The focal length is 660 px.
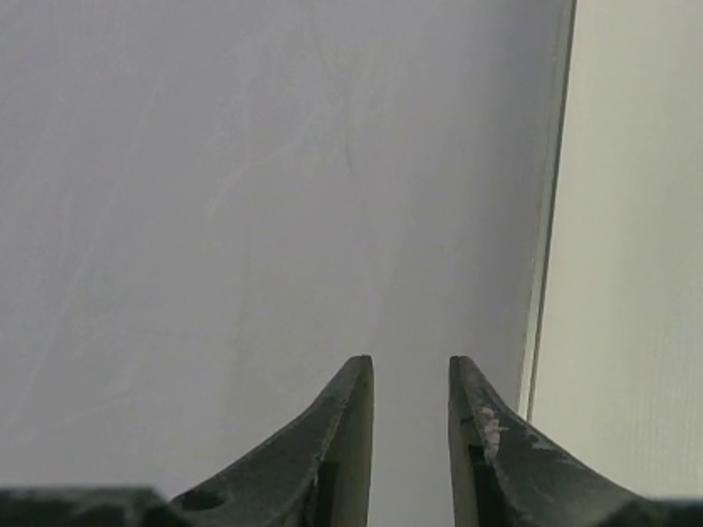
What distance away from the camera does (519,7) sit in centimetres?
51.0

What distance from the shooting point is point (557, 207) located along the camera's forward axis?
466mm

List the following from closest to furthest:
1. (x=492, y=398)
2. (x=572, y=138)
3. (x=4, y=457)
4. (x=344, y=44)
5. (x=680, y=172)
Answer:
(x=492, y=398) < (x=4, y=457) < (x=680, y=172) < (x=344, y=44) < (x=572, y=138)

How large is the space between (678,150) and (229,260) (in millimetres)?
283

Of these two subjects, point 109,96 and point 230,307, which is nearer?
point 109,96

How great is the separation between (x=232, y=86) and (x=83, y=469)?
22.7cm

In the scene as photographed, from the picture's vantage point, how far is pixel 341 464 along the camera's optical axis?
3.41 inches

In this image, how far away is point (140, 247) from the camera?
36.9cm

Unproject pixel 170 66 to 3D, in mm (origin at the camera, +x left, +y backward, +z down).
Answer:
(98, -371, -107)

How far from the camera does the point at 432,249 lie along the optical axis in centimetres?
48.2

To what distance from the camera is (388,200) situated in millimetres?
458

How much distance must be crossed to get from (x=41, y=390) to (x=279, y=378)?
0.135 m

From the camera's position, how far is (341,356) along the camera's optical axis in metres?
0.446

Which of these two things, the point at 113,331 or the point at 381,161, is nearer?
the point at 113,331

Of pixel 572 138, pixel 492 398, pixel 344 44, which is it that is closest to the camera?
pixel 492 398

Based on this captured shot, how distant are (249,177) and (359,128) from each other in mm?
86

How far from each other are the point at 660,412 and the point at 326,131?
0.273m

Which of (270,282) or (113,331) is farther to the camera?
(270,282)

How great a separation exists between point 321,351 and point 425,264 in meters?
0.103

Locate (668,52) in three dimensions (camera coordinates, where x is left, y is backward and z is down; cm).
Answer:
(-20.2, -40.1, -13.5)

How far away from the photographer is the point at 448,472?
1.663 ft

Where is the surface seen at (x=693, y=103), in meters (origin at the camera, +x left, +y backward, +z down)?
(-0.210, -0.384, -0.099)

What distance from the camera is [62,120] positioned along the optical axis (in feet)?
1.129
